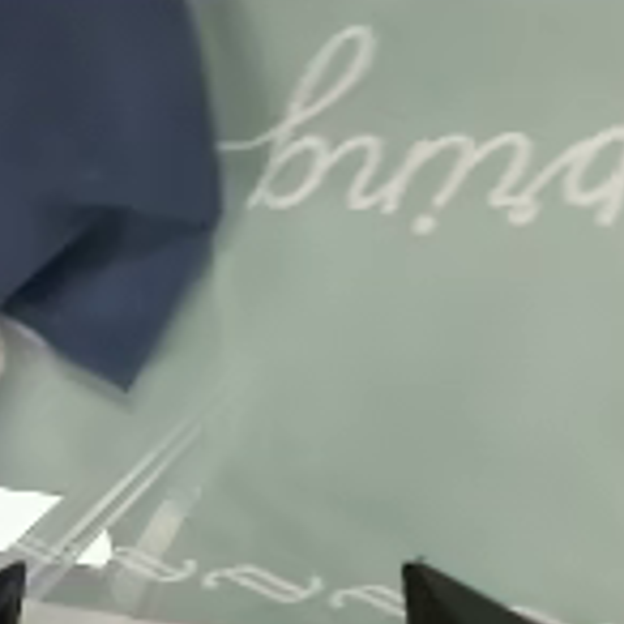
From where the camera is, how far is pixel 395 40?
0.212 meters

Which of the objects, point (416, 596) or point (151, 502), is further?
point (151, 502)

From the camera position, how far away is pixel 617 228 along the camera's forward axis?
0.699 ft

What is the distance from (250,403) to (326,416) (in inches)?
0.80

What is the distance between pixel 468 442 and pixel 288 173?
0.250ft

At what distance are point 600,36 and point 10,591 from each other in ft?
0.508

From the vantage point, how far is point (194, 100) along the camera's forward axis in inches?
8.75

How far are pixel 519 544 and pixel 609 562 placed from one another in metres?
0.020

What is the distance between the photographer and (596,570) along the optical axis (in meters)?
0.239

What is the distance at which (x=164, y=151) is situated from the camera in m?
0.227

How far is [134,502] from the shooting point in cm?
27.0

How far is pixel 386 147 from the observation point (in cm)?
21.9

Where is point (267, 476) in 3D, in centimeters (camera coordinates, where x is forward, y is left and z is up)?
(25.5, 1.2, -4.3)

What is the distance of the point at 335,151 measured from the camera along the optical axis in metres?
0.223

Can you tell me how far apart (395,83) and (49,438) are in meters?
0.136

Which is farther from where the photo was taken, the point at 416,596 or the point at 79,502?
the point at 79,502

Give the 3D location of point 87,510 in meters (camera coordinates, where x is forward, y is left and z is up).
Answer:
(0.276, 0.065, -0.057)

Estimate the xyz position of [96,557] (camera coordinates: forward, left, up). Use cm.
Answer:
(28.1, 6.4, -7.3)

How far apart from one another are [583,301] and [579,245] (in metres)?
0.012

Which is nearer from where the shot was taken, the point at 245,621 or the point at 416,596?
the point at 416,596

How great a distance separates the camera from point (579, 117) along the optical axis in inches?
8.19
